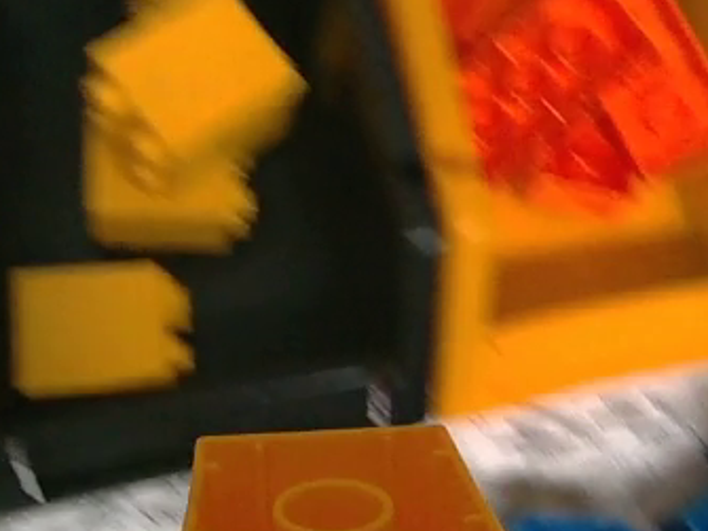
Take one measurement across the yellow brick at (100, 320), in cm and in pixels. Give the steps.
Real span ≈ 3.4 cm
Endpoints: (97, 262), (104, 391)
Apparent span = √((104 − 97)² + (391 − 262)²) = 129 px
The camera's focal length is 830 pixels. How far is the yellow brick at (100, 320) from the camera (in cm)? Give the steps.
Depth = focal length × real span ÷ apparent span = 830 × 3.4 ÷ 129 = 21.9 cm
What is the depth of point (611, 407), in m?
0.26
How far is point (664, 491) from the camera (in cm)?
26.0
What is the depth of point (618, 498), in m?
0.26
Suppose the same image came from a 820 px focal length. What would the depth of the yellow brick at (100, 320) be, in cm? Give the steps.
Depth = focal length × real span ÷ apparent span = 820 × 3.4 ÷ 129 = 21.6 cm
